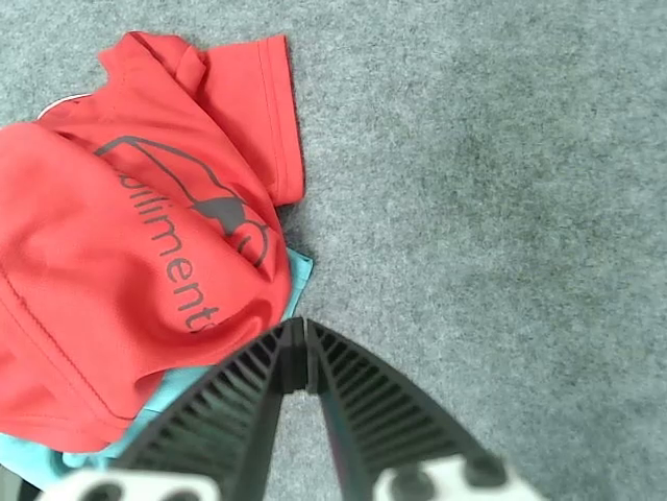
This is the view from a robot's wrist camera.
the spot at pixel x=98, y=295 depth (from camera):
19 cm
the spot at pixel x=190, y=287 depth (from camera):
21 cm
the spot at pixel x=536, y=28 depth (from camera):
25 cm
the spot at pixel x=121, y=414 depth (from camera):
19 cm
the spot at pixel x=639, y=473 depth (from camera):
26 cm
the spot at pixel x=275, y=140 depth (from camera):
25 cm
